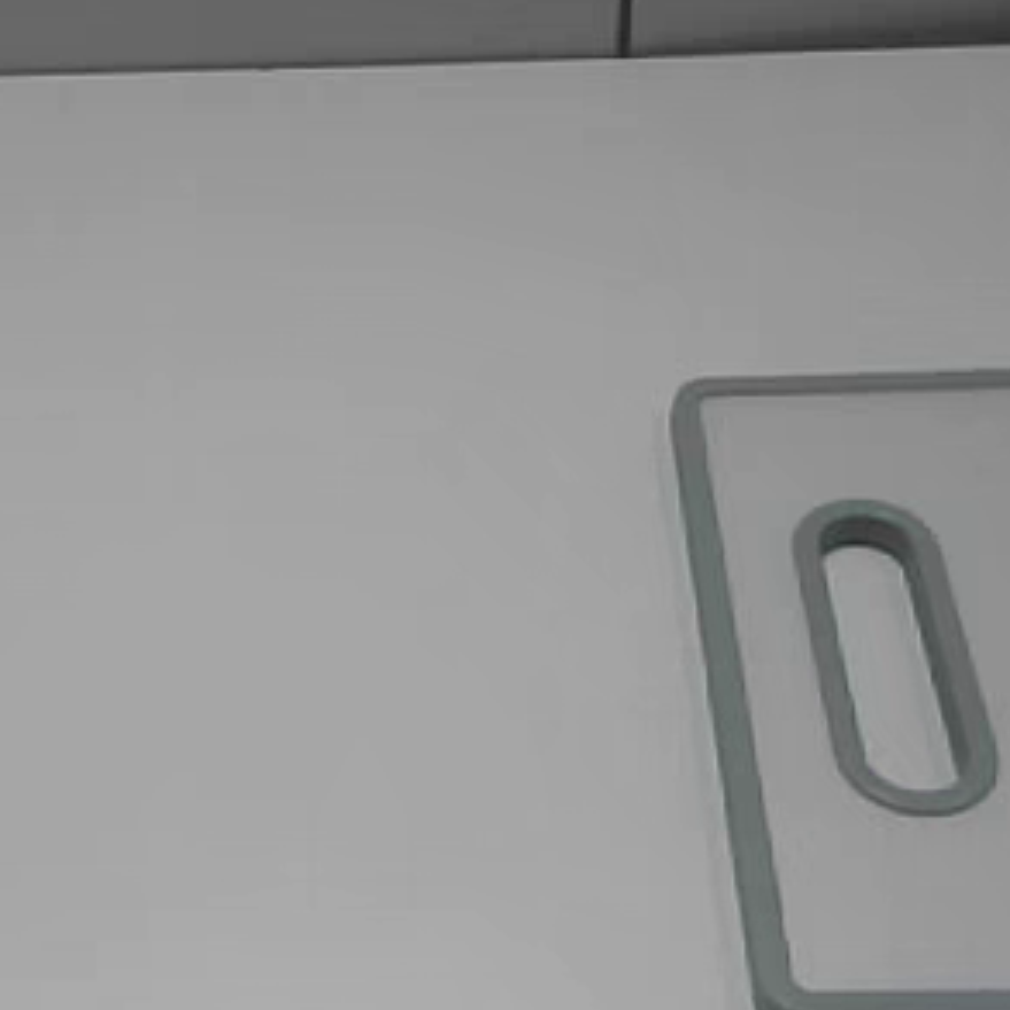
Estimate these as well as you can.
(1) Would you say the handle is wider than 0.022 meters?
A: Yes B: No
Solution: A
